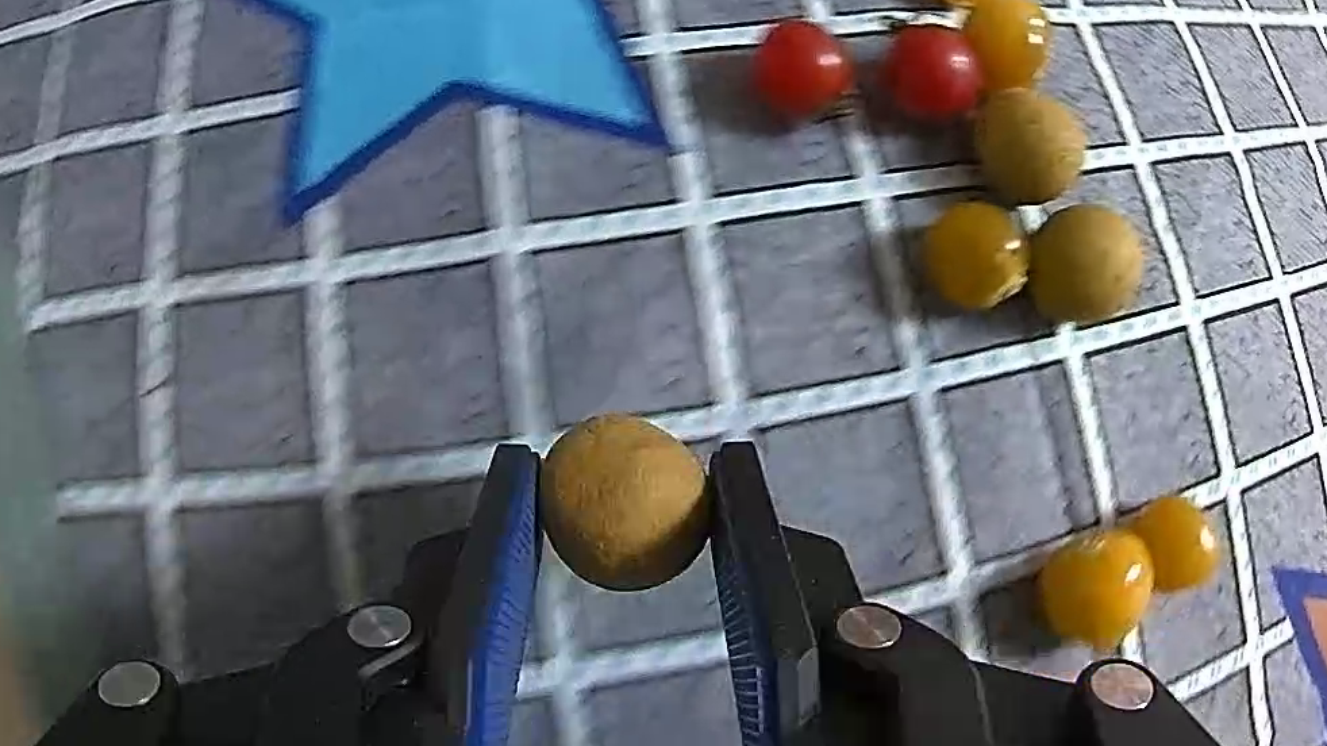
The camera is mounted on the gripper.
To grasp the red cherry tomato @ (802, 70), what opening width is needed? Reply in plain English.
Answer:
About 0.020 meters.
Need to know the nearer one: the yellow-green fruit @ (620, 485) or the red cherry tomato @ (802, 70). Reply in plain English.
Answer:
I'd say the yellow-green fruit.
